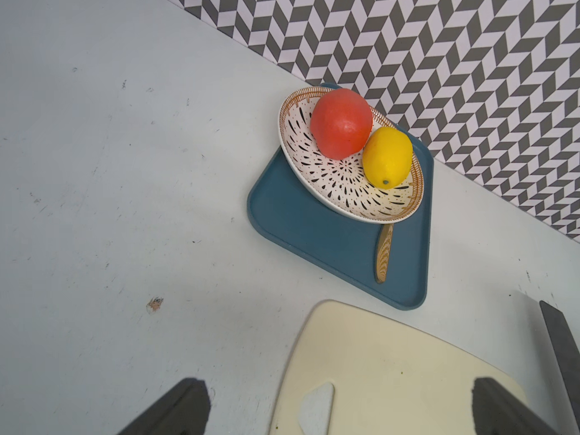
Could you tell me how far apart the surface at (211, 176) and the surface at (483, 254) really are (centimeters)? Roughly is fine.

roughly 43 cm

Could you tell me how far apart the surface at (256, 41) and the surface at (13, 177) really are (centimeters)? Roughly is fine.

roughly 35 cm

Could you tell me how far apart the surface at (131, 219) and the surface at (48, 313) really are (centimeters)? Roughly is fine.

roughly 8 cm

